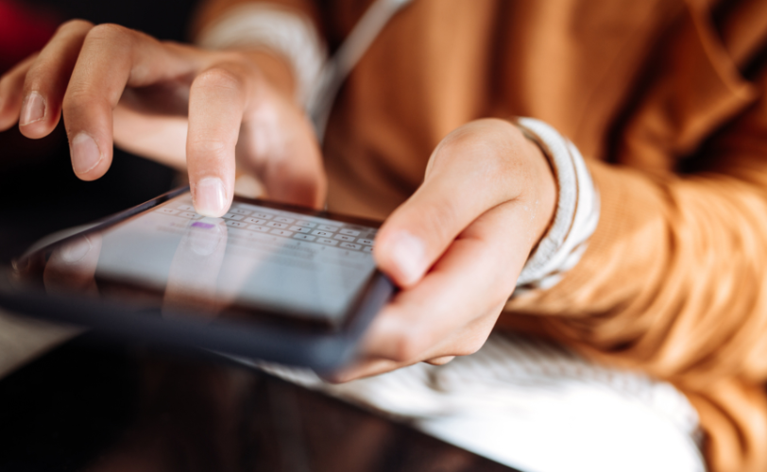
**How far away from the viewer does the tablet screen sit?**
220 mm

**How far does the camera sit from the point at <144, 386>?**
307 mm

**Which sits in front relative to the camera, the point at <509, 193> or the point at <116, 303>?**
The point at <116, 303>

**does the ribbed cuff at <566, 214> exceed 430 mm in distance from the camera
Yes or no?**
No

